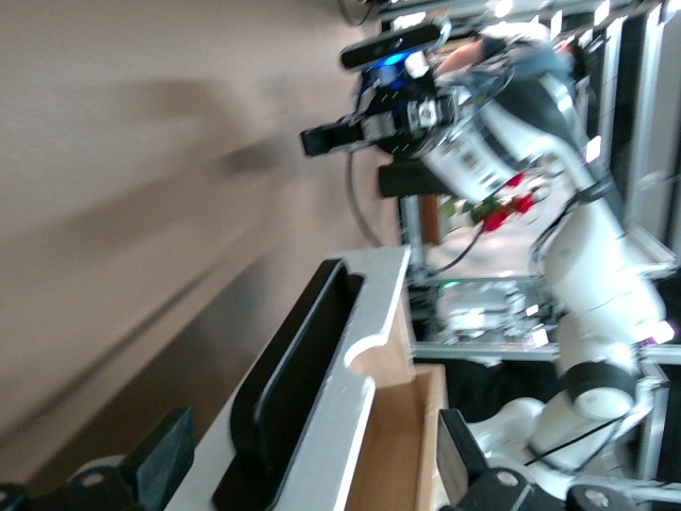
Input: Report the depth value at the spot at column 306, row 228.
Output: about 63.4 cm
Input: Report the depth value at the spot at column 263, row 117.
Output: about 50.9 cm
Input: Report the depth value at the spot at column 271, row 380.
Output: about 18.0 cm
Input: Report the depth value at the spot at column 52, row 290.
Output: about 24.4 cm
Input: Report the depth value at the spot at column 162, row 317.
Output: about 33.0 cm
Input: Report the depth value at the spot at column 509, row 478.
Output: about 10.3 cm
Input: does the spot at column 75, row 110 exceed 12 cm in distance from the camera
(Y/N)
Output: Y
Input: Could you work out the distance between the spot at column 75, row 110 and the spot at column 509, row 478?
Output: about 30.7 cm
